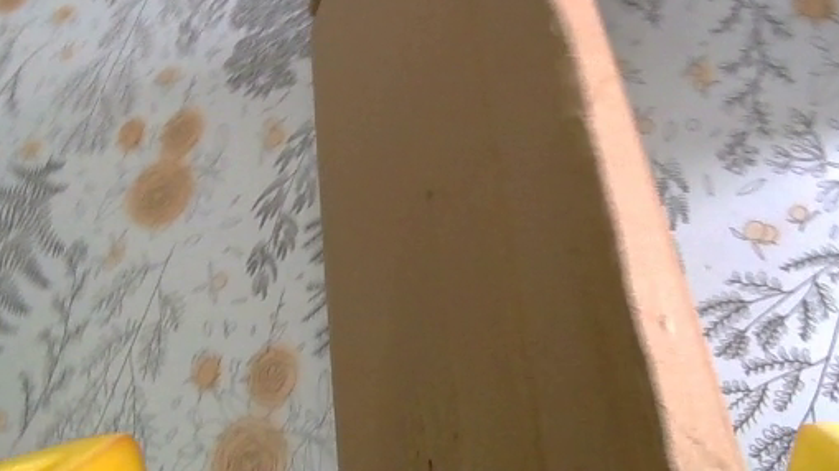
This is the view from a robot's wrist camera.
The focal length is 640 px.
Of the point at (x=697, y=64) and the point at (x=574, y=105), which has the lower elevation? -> point at (x=697, y=64)
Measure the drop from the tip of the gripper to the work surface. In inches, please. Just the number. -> 7.5
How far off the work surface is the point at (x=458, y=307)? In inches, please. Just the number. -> 4.9
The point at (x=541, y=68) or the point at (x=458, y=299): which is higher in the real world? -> point at (x=541, y=68)
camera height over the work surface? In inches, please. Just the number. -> 11.4
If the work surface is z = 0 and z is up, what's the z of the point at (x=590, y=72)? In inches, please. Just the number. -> 7.1
